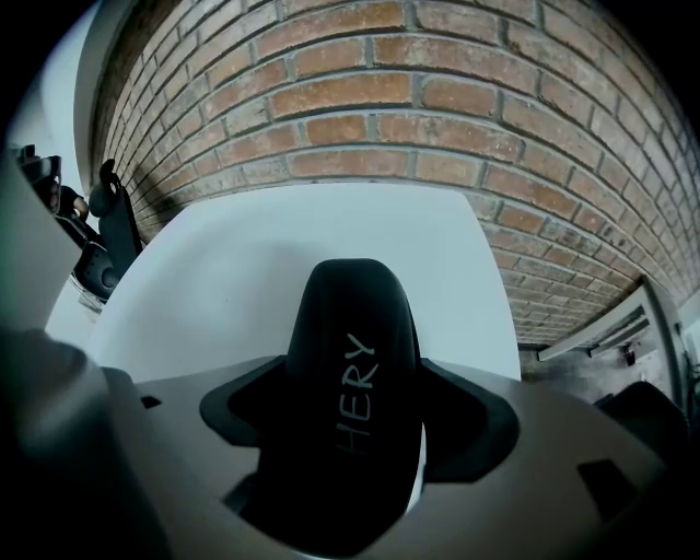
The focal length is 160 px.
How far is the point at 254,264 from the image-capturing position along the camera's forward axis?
0.19m

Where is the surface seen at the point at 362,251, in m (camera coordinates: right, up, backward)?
(0.013, 0.032, -0.178)

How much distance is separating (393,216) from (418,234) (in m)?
0.05

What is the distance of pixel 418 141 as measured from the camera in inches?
7.98

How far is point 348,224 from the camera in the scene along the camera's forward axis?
0.21 m

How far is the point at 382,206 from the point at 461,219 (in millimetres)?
113

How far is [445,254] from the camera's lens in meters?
0.16

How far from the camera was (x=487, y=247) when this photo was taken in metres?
0.16

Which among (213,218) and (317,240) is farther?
(213,218)

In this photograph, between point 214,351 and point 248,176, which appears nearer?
point 214,351

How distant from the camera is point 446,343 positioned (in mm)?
111

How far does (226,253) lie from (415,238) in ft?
0.85

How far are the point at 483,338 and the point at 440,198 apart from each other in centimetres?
21.8

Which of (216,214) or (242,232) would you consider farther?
(216,214)

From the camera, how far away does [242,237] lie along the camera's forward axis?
0.740 ft

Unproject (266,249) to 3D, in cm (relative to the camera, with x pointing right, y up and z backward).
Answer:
(-11.0, 3.9, -20.0)

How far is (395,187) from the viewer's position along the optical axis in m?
0.26
